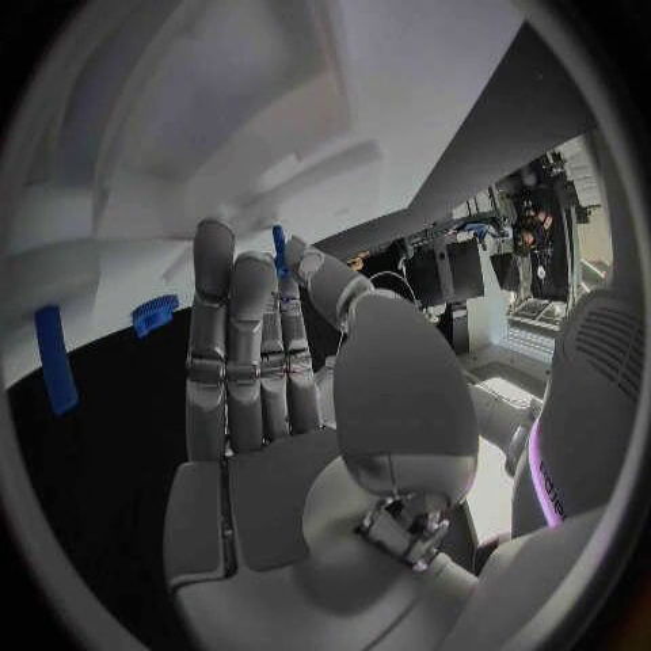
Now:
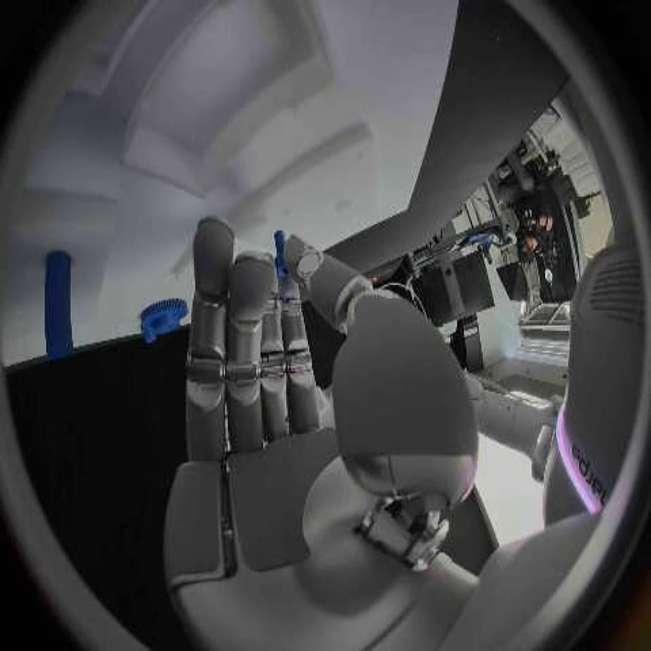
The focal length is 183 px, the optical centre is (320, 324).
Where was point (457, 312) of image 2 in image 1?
[447, 296]
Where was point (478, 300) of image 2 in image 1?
[468, 285]
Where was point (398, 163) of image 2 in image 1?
[404, 174]
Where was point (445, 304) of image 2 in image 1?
[436, 287]
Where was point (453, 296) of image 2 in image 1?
[444, 279]
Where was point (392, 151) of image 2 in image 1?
[401, 165]
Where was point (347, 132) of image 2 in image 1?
[356, 150]
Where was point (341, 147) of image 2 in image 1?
[347, 164]
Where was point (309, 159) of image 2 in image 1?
[311, 175]
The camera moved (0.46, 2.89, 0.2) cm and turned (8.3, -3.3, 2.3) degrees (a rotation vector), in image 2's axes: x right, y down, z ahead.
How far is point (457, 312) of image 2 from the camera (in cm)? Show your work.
Match in image 1: (447, 296)
Lens distortion: too large to triangulate
Depth by eye ≈ 92.1 cm
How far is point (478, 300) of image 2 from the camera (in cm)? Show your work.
Match in image 1: (468, 285)
Lens distortion: too large to triangulate
Depth by eye ≈ 89.4 cm
